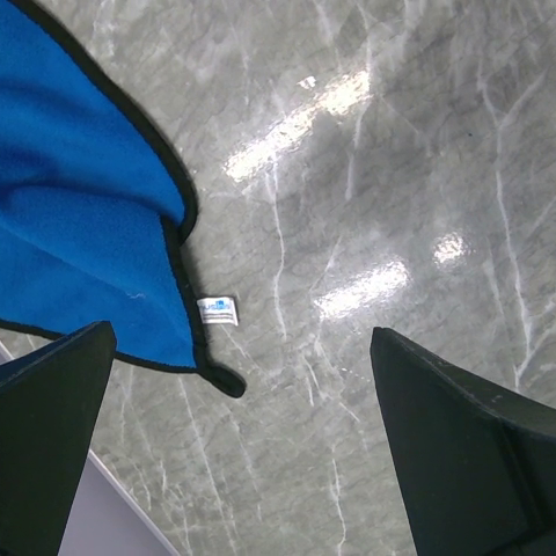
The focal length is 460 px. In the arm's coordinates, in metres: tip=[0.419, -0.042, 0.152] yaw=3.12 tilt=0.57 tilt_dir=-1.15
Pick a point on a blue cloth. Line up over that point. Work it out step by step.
Blue cloth: at (43, 203)
Spot straight below the gripper: (312, 231)
Error right in the image ≈ -0.160 m
Error up in the image ≈ 0.015 m
Image right, in the arm's axes = (cos(yaw), sin(yaw)) = (cos(3.12), sin(3.12)) = (-1.000, 0.022)
Image up, in the arm's axes = (-sin(yaw), cos(yaw)) = (-0.022, -1.000)
Move = error right * image right + error up * image up = -0.160 * (-1.000, 0.022) + 0.015 * (-0.022, -1.000) = (0.160, -0.019) m
New position = tip + move = (0.419, -0.042) + (0.160, -0.019) = (0.579, -0.061) m
Distance to move = sqrt(0.160^2 + (-0.019)^2) = 0.161 m
Lined up already (within 0.02 m)? 0.161 >= 0.02, so no
